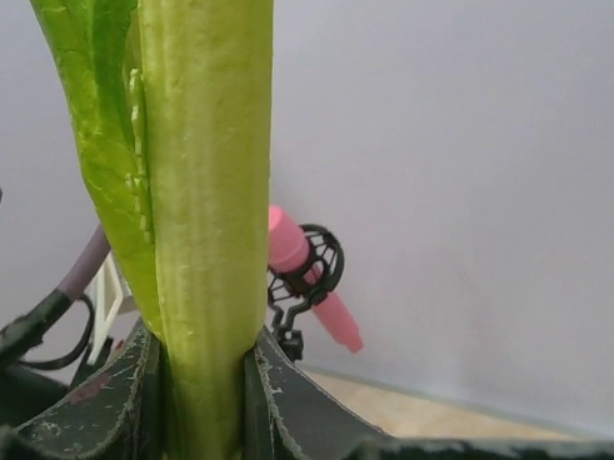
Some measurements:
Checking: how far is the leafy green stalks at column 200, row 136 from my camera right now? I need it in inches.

3.6 inches

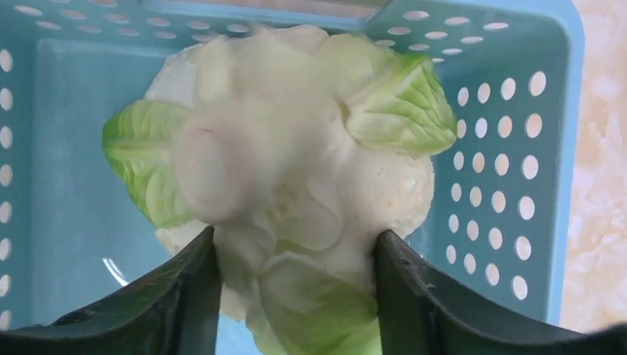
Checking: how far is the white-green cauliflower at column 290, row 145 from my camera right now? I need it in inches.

5.0 inches

